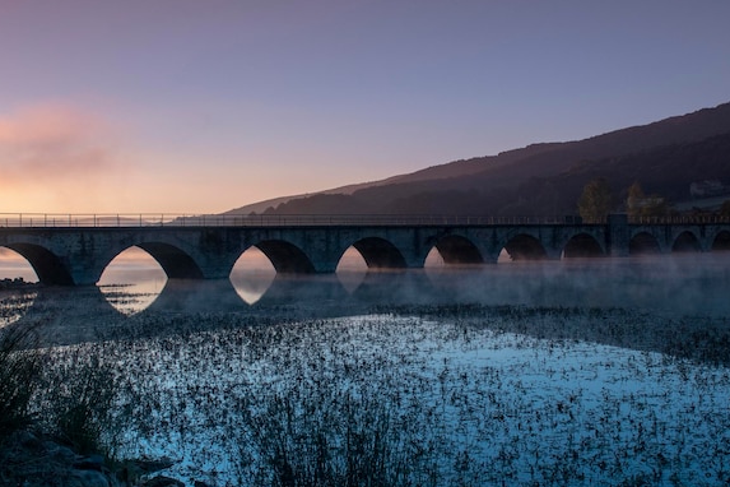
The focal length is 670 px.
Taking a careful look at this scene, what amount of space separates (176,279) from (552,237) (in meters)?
42.2

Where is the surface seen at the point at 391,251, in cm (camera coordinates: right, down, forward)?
(255, 79, 6369)

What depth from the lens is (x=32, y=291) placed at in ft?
138

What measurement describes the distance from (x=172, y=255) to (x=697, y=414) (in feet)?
149

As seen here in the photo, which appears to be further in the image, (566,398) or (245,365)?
(245,365)

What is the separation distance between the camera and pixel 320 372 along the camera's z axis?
1641 centimetres

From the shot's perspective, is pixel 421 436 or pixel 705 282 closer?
pixel 421 436

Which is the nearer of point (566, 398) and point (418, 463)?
point (418, 463)

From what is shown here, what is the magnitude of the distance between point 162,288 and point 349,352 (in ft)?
99.2

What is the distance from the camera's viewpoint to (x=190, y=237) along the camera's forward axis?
49.6 m

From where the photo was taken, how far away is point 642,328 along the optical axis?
23.5 meters

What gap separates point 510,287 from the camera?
42311mm

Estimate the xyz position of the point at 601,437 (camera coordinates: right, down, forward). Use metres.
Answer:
(3.96, 3.25, 11.19)

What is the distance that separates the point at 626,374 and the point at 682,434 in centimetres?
460

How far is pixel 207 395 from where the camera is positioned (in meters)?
14.0

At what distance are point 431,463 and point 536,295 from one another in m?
28.2

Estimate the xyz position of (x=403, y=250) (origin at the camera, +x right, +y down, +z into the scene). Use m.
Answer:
(3.56, 0.66, 62.22)

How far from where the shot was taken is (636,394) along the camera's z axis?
13.9m

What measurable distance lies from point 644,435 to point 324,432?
5.40m

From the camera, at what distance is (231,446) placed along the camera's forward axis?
1103 cm

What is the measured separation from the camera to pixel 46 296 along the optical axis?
38.1m

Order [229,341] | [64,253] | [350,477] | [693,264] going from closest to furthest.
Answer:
[350,477], [229,341], [64,253], [693,264]

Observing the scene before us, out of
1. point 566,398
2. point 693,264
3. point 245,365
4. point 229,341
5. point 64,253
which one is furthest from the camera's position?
point 693,264
